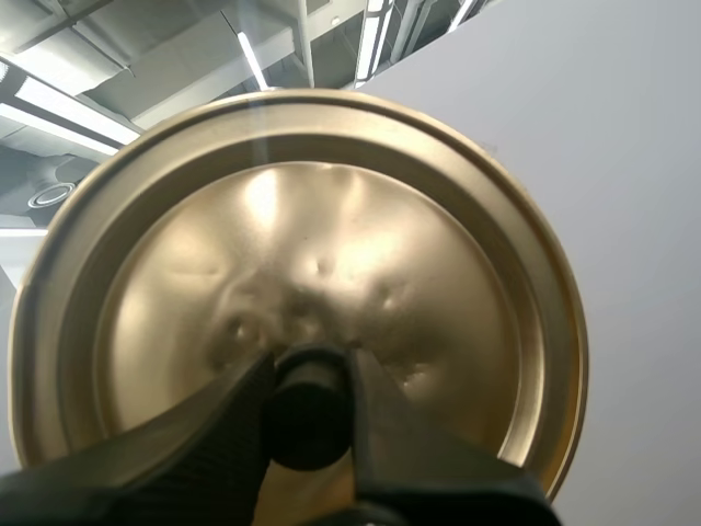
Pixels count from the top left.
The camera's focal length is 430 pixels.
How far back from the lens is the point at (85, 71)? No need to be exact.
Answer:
Approximately 2.3 m.
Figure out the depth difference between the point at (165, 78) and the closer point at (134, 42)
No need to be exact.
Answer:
Just about 0.4 m.
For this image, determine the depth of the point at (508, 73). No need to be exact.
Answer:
Maybe 0.4 m.
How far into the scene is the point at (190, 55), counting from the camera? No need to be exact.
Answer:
The point at (190, 55) sits about 2.5 m away.
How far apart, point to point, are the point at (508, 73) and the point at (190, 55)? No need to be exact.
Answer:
~2.6 m
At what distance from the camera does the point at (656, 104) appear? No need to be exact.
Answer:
The point at (656, 104) sits about 0.4 m away.
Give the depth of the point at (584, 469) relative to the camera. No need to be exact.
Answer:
0.4 m.
